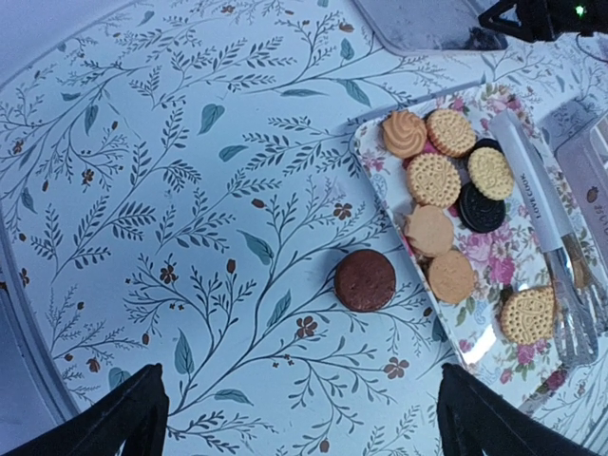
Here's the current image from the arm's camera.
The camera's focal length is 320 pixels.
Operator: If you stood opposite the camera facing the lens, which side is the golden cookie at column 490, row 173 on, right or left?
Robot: Left
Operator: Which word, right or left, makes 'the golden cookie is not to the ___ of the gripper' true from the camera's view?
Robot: Left
